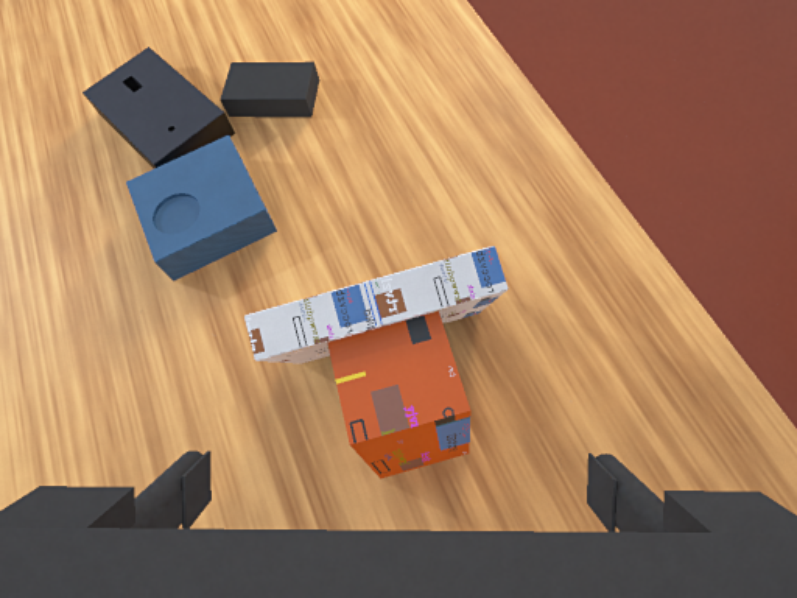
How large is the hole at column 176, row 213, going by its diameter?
3 centimetres
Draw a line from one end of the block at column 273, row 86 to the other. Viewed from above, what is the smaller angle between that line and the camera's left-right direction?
6 degrees
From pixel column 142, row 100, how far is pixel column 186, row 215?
13 centimetres
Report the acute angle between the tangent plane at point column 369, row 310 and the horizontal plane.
19 degrees
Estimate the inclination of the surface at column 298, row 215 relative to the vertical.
90 degrees
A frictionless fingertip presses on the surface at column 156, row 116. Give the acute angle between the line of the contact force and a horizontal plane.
90 degrees
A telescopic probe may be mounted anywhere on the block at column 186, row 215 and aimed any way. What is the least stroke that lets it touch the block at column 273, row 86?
4 centimetres
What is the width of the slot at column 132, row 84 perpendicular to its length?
1 centimetre
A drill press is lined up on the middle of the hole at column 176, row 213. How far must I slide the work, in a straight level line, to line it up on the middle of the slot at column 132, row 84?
15 centimetres
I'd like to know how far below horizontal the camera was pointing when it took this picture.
64 degrees
